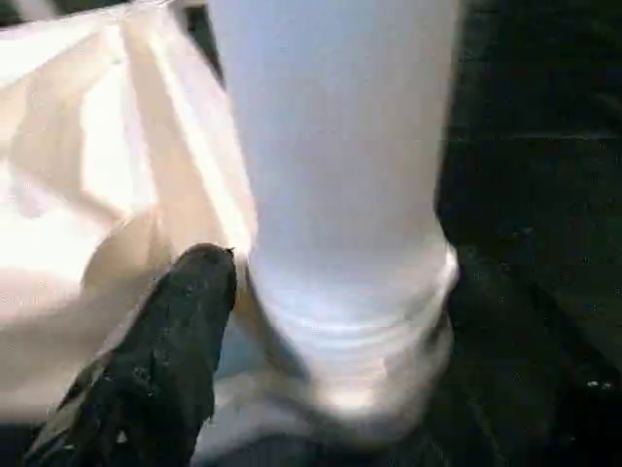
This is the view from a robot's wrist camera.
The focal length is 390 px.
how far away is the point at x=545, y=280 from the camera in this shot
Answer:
~16.3 cm
